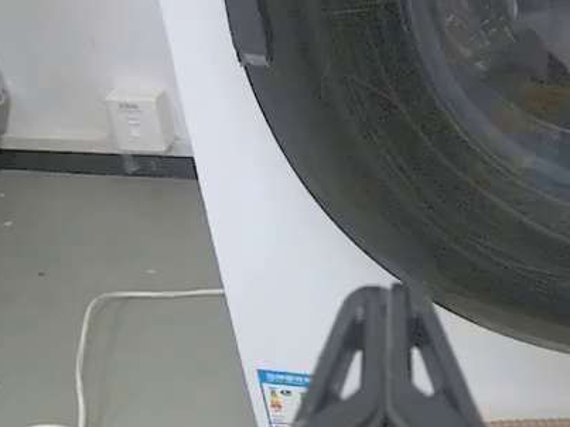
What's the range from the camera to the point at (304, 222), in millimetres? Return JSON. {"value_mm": 525}
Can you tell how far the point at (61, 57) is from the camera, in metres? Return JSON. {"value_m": 1.235}
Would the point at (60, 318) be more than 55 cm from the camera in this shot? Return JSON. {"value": true}
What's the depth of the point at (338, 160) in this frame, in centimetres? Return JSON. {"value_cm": 44.7}
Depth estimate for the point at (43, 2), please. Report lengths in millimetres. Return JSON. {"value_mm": 1192}
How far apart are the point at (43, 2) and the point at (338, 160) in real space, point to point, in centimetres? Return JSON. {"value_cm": 89.7}
